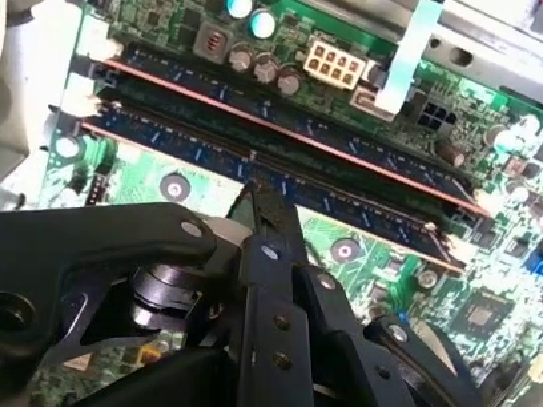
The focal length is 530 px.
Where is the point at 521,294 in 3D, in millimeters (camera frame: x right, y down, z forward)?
(110, 40, 233)

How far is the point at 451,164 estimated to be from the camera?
0.194 meters

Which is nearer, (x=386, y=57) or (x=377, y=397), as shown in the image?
(x=377, y=397)

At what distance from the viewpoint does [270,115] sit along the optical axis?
17.1 centimetres

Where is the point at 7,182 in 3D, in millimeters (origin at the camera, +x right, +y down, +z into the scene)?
(-98, -8, 191)

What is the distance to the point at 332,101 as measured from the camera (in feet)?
0.631

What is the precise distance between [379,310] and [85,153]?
0.141m

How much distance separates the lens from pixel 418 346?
115mm

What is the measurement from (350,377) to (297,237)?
5.3cm

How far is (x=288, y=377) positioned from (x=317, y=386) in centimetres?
1.7

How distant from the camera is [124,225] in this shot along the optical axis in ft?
0.320

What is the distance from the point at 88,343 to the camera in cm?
9.3

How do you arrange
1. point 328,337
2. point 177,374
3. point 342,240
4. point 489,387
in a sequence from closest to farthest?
point 177,374 < point 328,337 < point 342,240 < point 489,387

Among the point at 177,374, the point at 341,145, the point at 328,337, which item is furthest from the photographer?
the point at 341,145

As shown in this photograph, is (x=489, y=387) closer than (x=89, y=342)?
No

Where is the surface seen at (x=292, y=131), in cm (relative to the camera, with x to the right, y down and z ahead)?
(0.6, -2.3, 16.7)

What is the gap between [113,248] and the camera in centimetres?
9.0

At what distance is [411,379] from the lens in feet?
0.349

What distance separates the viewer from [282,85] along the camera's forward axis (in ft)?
0.589

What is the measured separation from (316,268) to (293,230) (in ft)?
0.053

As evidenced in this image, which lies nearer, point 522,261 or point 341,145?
point 341,145

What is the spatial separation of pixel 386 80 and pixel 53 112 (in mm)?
124

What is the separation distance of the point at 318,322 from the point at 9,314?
0.195ft
